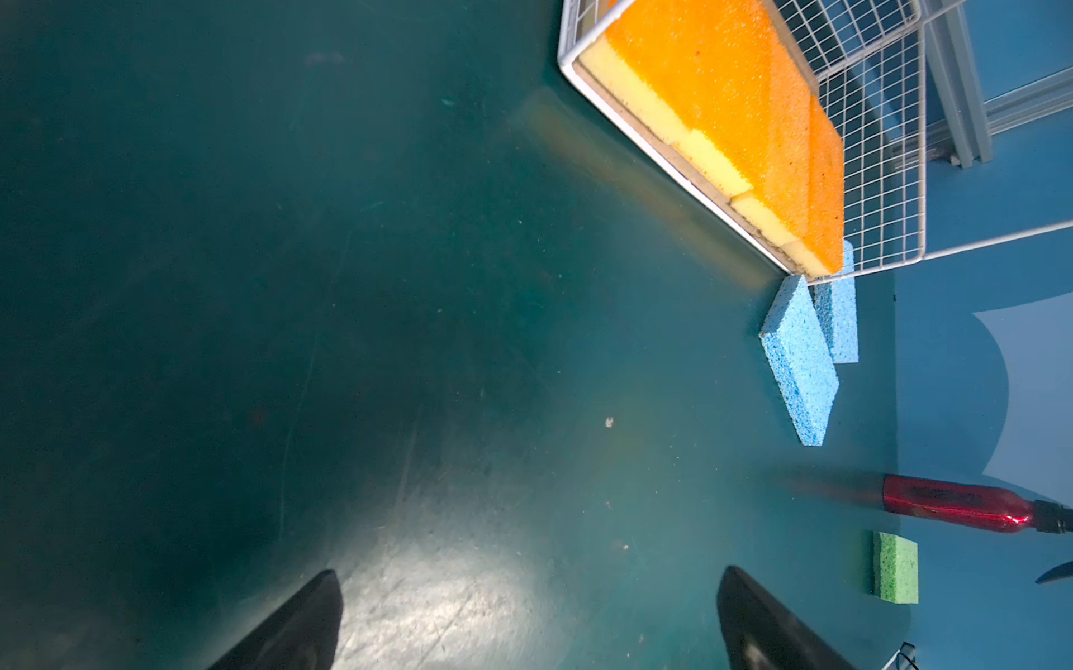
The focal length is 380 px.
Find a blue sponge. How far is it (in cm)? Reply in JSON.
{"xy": [791, 336], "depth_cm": 29.2}
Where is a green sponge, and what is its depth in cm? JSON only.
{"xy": [896, 550], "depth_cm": 43.4}
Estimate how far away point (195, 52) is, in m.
0.101
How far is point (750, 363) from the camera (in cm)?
28.0
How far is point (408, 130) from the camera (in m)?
0.133
